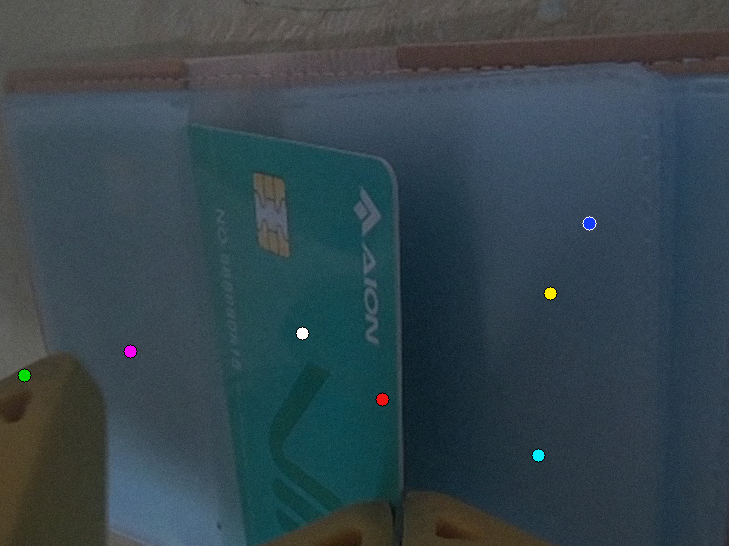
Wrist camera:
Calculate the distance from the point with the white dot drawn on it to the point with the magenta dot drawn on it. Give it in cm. 6.0
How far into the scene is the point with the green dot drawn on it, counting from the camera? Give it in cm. 10.9
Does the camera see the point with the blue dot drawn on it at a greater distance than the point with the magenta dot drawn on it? Nope.
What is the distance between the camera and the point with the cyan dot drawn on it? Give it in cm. 9.2
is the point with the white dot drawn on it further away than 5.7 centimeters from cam Yep.
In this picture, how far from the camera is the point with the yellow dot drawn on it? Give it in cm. 8.4
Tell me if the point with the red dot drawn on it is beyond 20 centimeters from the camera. Nope.
